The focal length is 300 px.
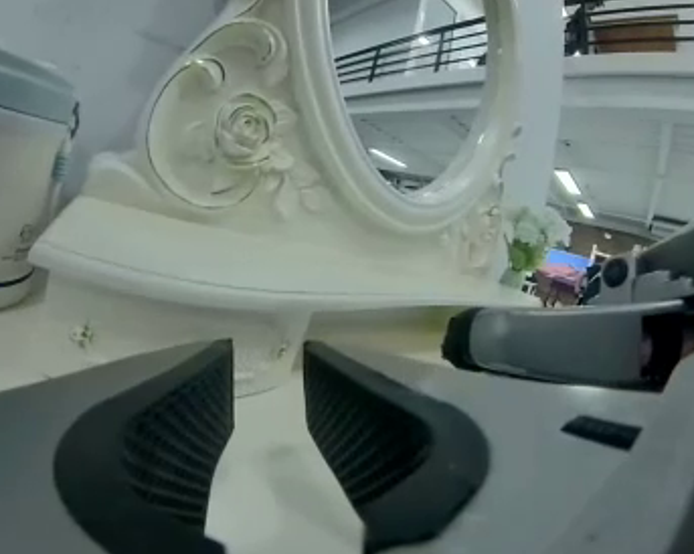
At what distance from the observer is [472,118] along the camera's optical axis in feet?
1.882

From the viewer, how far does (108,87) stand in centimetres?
18.8

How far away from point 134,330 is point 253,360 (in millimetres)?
84

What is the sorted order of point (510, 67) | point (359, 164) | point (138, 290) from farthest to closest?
point (510, 67) → point (359, 164) → point (138, 290)

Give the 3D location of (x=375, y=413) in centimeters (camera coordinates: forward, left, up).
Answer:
(8.4, -0.8, -3.6)

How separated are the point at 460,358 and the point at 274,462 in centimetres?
12.7

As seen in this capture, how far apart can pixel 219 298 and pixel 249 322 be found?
40mm

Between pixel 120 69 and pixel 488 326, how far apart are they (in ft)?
1.123

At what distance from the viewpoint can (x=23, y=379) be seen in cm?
12.0

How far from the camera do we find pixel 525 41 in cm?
60.7

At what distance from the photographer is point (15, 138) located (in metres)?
0.101

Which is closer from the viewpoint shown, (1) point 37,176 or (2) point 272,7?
(1) point 37,176

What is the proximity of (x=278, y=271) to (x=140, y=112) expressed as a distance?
0.208 metres

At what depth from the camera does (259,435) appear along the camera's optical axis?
19.6 centimetres

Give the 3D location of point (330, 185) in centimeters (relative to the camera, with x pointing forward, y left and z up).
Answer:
(33.5, 1.6, 10.3)

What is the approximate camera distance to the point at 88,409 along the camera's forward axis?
57 millimetres

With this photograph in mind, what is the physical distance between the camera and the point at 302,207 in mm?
325

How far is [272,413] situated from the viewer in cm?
22.0

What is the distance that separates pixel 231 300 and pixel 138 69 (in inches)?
9.78

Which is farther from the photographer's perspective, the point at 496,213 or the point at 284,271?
the point at 496,213

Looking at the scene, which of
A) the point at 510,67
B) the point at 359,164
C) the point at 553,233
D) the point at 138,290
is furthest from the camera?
the point at 553,233

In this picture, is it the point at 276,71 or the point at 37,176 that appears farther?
the point at 276,71

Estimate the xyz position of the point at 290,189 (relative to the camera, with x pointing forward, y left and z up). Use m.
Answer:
(0.304, 0.057, 0.090)
